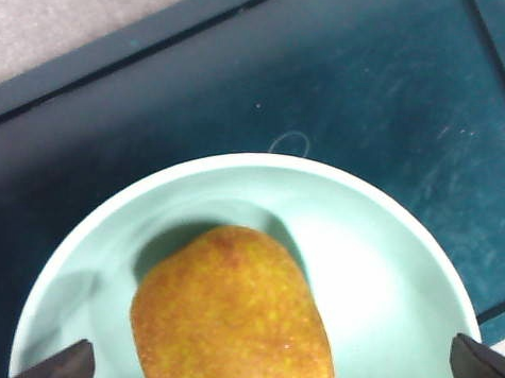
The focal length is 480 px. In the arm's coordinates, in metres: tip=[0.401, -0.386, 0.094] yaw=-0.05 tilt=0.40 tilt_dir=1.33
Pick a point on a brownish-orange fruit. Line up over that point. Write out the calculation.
Brownish-orange fruit: pixel (232, 342)
Spot straight below the gripper: (273, 338)
Offset right in the image ≈ -0.012 m
Offset up in the image ≈ -0.001 m
Image right, in the arm's axes = (cos(yaw), sin(yaw)) = (cos(-0.05), sin(-0.05)) = (0.999, -0.050)
Image up, in the arm's axes = (-sin(yaw), cos(yaw)) = (0.050, 0.999)
Move = offset right · image right + offset up · image up = -0.012 · (0.999, -0.050) + (-0.001) · (0.050, 0.999) = (-0.012, 0.000) m
Goal = tip + move = (0.401, -0.386) + (-0.012, 0.000) = (0.389, -0.386) m
Distance to move = √((-0.012)² + 0.000²) = 0.012 m
Lined up already (within 0.02 m)? 0.012 < 0.02, so yes
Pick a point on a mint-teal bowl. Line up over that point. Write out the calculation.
Mint-teal bowl: pixel (384, 287)
Spot straight below the gripper: (273, 338)
Offset right in the image ≈ 0.039 m
Offset up in the image ≈ 0.012 m
Image right, in the arm's axes = (cos(yaw), sin(yaw)) = (cos(-0.05), sin(-0.05)) = (0.999, -0.050)
Image up, in the arm's axes = (-sin(yaw), cos(yaw)) = (0.050, 0.999)
Move = offset right · image right + offset up · image up = 0.039 · (0.999, -0.050) + 0.012 · (0.050, 0.999) = (0.040, 0.010) m
Goal = tip + move = (0.401, -0.386) + (0.040, 0.010) = (0.441, -0.376) m
Distance to move = √(0.040² + 0.010²) = 0.041 m
Lined up already (within 0.02 m)? 0.041 ≥ 0.02, so no
